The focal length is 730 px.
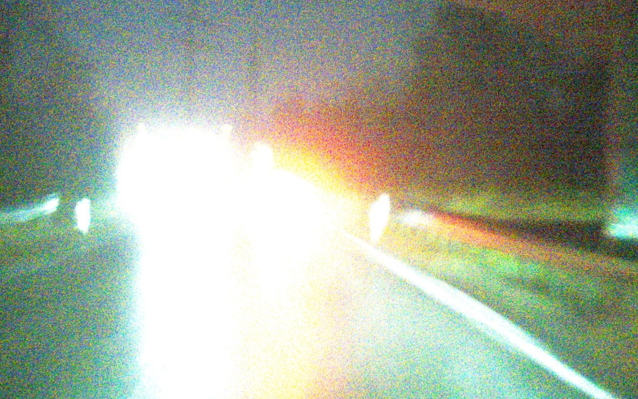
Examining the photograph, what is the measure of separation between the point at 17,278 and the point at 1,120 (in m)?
18.6

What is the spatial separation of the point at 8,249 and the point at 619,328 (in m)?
13.4

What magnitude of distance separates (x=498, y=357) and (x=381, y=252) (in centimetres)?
1065

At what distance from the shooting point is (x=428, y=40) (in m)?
32.5

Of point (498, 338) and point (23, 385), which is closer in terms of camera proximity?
point (23, 385)

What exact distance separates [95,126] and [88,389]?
52717mm

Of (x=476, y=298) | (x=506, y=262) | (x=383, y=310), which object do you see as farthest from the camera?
(x=506, y=262)

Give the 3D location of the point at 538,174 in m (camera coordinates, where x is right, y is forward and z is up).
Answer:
(7.29, 24.29, 0.80)

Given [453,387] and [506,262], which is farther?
[506,262]

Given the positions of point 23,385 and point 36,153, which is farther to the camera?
point 36,153

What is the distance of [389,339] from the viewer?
7543 mm

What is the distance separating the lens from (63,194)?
34774 mm

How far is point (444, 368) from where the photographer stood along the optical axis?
6.45 metres

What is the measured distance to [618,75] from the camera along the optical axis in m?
13.8

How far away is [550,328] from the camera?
8.36 meters

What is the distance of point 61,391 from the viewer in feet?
18.4

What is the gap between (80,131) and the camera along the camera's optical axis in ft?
174

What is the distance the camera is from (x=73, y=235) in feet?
70.8

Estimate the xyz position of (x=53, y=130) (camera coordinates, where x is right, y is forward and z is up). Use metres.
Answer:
(-13.06, 35.94, 3.22)

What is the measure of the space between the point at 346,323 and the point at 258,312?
4.00ft

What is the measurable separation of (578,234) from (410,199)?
20.5 m

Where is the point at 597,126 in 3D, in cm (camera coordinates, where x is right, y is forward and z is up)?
(908, 2389, 227)

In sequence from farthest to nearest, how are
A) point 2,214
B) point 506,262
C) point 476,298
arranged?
1. point 2,214
2. point 506,262
3. point 476,298
